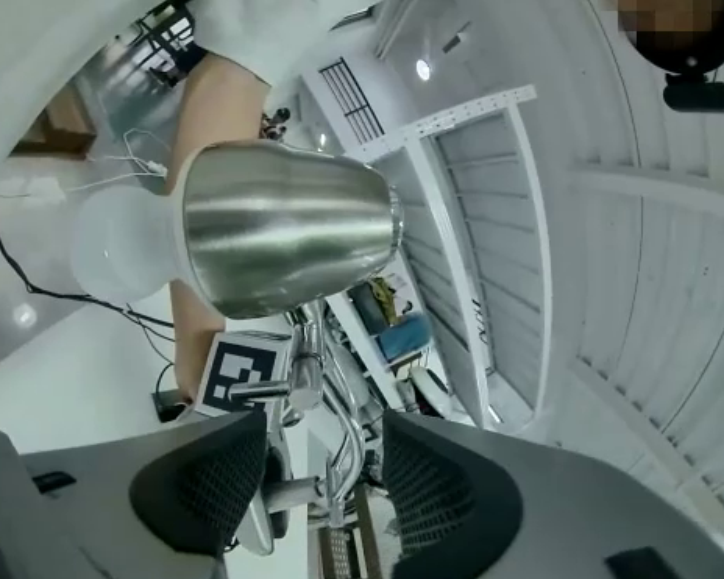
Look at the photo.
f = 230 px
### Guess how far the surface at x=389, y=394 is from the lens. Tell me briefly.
The range from the camera to the surface at x=389, y=394 is 983 millimetres.

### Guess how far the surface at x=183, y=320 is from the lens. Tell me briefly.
The range from the camera to the surface at x=183, y=320 is 165 millimetres.

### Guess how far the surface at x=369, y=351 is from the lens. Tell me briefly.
The range from the camera to the surface at x=369, y=351 is 885 millimetres.

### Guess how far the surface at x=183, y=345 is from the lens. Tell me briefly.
The range from the camera to the surface at x=183, y=345 is 164 millimetres.

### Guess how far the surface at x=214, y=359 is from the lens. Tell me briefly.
The range from the camera to the surface at x=214, y=359 is 151 millimetres.

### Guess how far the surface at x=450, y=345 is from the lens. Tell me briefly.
The range from the camera to the surface at x=450, y=345 is 1336 millimetres.

